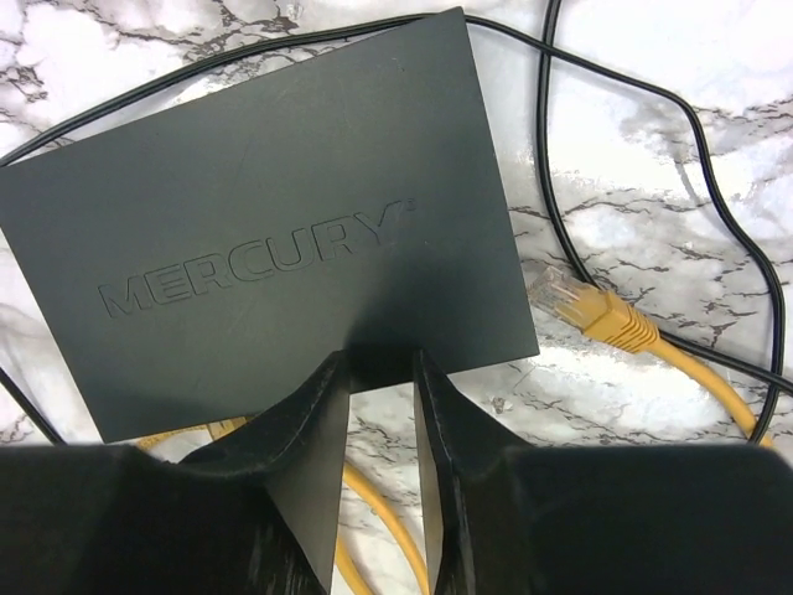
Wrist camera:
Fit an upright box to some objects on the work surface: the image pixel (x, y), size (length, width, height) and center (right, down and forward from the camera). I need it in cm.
1. yellow ethernet cable: [602, 316]; [9.7, 1.5, 2.4]; [8.4, 1.8, 15.4] cm

